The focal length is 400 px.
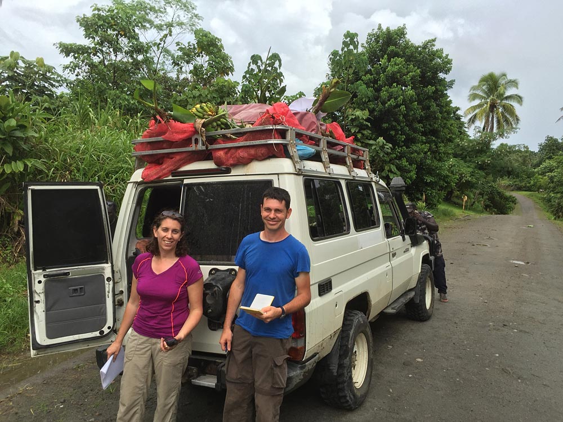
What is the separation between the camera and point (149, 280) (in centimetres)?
243

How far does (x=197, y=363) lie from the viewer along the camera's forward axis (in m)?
2.69

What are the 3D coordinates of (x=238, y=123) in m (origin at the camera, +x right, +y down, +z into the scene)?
(-0.36, -0.73, 3.32)

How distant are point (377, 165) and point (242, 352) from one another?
10437 millimetres

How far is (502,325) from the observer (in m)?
5.33

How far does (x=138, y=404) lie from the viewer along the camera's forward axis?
2410mm

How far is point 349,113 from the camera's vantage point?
10789 millimetres

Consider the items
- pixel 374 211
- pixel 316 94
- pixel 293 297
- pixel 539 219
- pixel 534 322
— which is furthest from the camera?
pixel 539 219

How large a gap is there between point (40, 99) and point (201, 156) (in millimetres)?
6244

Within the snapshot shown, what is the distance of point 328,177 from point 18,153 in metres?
4.89

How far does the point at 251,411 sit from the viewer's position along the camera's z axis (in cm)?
244

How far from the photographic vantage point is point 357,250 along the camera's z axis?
339 centimetres

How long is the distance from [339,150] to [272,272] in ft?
6.00

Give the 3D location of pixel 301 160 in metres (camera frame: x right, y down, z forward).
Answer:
(0.15, -0.37, 2.90)

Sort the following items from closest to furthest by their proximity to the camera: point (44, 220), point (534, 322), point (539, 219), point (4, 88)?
point (44, 220) → point (534, 322) → point (4, 88) → point (539, 219)

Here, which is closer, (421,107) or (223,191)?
(223,191)

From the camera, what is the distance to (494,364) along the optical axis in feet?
13.5

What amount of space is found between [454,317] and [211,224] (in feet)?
14.3

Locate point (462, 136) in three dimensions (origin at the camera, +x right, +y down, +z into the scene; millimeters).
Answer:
(13459, -5547, 29406)

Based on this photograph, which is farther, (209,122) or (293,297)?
(209,122)

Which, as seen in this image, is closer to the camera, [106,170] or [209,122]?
[209,122]

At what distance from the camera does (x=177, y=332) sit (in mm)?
2434

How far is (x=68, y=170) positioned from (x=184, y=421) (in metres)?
4.62
